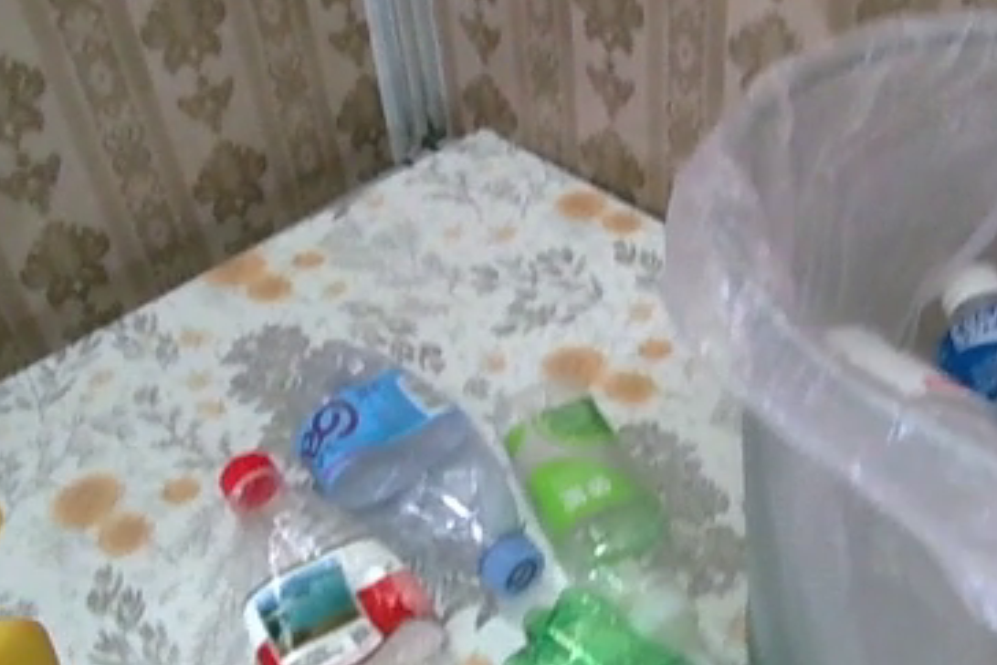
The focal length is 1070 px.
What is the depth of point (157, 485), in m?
0.637
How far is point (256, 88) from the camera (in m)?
0.850
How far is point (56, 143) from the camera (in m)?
0.748
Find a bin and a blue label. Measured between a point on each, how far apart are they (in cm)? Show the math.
Bin: at (949, 573), depth ≈ 30.2 cm
Blue label: at (371, 411), depth ≈ 61.0 cm
Offset in the image plane ≈ 22.4 cm
Depth offset = 61.0 - 30.2 = 30.8 cm
Distance = √(offset in the image plane² + depth offset²) = √(22.4² + 30.8²) = 38.1 cm
